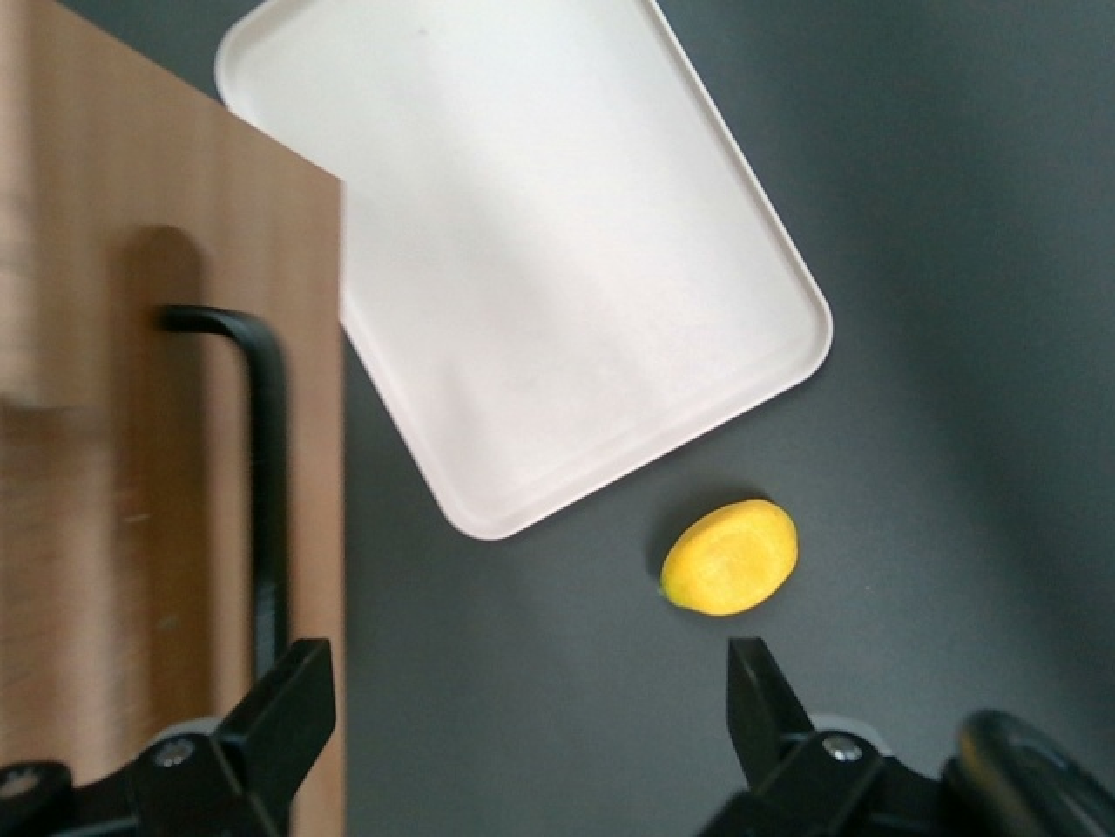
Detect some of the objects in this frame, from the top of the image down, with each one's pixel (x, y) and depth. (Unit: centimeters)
1. wooden cabinet: [126, 190]; 17.2 cm
2. white plastic tray: [563, 269]; 42.9 cm
3. yellow lemon: [736, 555]; 39.2 cm

